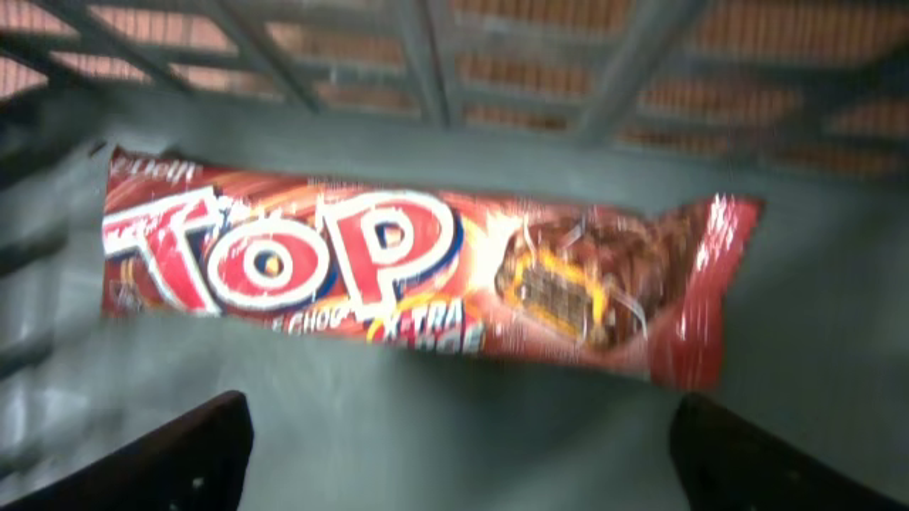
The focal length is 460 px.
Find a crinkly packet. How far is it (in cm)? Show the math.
Pixel: (443, 271)
Opposite edges: (104, 246), (723, 293)
Span in pixels = √((723 − 104)² + (293 − 246)²) = 621 px
Actual span ≈ 16.3 cm
Distance from the camera = focal length × actual span ÷ span in pixels = 460 × 16.3 ÷ 621 = 12.1 cm
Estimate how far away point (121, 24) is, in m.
0.094
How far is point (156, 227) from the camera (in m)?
0.119
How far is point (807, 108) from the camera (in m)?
0.085
